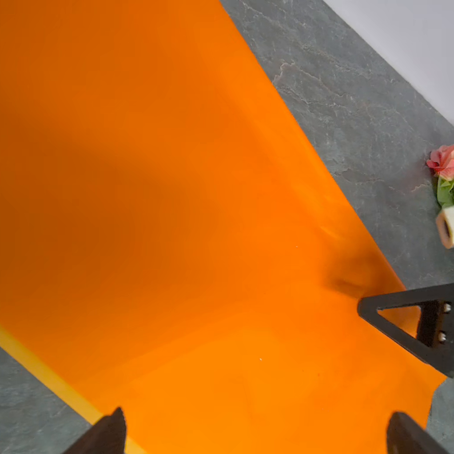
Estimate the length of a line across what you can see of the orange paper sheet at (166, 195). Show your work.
Physical size ≈ 29.6 cm
Edges: (23, 364), (267, 78)
Size in pixels = √((267 − 23)² + (364 − 78)²) = 376 px
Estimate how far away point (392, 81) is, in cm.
45.6
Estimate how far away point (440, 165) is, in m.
0.466
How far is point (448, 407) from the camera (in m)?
0.388
